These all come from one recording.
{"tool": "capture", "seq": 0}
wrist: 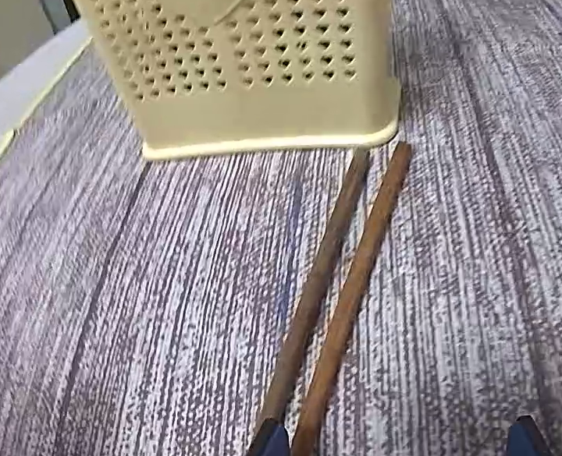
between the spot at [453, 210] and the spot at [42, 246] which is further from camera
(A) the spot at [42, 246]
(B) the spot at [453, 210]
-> (A) the spot at [42, 246]
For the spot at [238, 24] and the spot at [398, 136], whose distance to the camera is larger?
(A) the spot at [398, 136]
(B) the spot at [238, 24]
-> (A) the spot at [398, 136]
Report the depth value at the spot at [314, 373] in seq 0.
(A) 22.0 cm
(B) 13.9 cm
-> (B) 13.9 cm
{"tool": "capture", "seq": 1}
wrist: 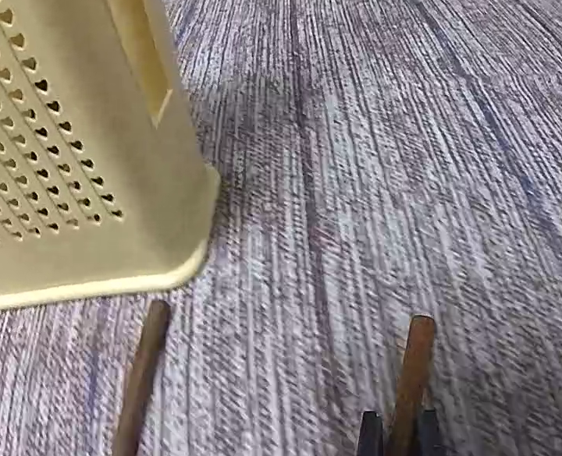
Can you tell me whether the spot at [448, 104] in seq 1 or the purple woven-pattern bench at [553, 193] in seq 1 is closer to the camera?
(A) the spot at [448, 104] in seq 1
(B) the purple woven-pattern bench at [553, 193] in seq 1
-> (B) the purple woven-pattern bench at [553, 193] in seq 1
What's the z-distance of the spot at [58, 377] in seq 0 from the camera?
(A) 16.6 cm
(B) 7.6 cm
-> (A) 16.6 cm
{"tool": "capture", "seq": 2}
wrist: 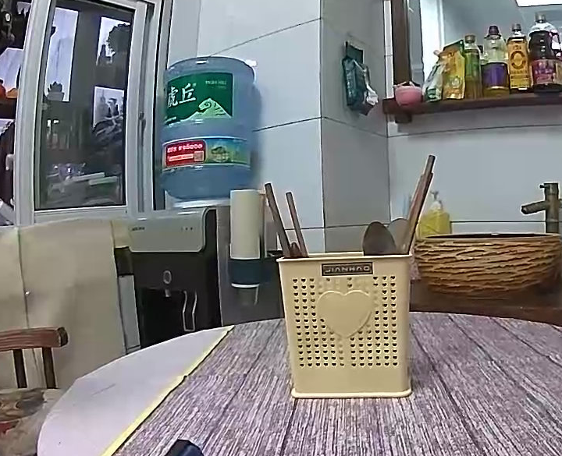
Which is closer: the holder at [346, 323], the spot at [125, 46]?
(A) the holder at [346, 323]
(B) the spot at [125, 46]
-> (A) the holder at [346, 323]
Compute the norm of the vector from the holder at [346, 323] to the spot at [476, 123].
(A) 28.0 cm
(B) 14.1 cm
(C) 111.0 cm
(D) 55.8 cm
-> (C) 111.0 cm
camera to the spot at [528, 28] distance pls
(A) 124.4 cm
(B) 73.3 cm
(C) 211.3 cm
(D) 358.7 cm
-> (A) 124.4 cm
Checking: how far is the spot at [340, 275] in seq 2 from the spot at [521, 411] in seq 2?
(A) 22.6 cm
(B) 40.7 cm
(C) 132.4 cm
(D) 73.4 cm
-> (A) 22.6 cm
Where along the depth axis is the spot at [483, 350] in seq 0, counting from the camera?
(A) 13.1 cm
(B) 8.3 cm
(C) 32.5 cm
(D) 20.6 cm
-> (A) 13.1 cm
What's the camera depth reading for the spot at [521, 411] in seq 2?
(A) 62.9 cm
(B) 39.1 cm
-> (B) 39.1 cm
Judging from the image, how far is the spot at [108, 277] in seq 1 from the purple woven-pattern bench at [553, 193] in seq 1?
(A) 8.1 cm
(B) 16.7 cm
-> (B) 16.7 cm
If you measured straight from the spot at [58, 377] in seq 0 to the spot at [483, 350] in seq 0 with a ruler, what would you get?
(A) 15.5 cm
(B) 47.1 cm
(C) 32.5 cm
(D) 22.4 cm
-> (A) 15.5 cm
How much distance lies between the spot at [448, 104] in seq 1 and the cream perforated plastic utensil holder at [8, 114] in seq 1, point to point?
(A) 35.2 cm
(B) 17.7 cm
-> (B) 17.7 cm
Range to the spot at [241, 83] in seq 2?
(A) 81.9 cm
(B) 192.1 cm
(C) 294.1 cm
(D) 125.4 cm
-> (D) 125.4 cm
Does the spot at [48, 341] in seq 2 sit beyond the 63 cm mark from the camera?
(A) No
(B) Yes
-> (B) Yes
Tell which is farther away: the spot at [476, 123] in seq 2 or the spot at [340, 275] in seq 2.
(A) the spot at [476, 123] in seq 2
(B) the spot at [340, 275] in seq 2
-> (A) the spot at [476, 123] in seq 2
